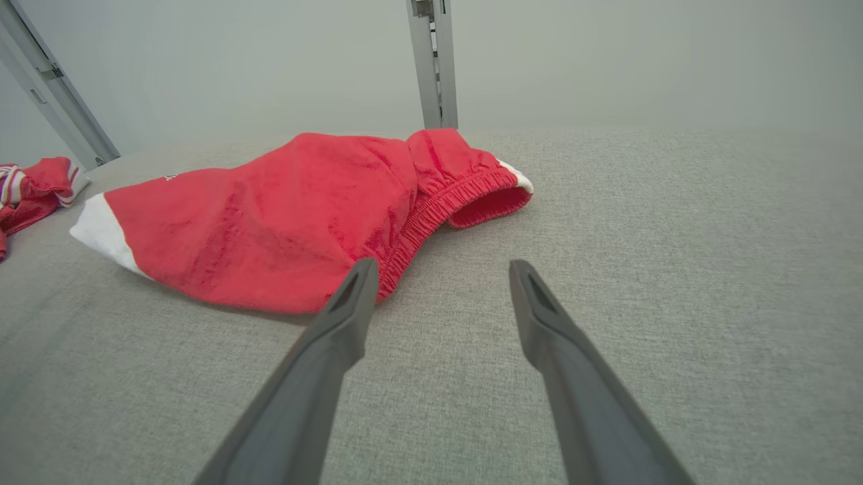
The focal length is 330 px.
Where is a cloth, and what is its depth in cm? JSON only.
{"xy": [250, 234], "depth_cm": 20.3}
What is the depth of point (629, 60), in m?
0.566
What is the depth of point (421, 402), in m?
0.158
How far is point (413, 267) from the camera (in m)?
0.220
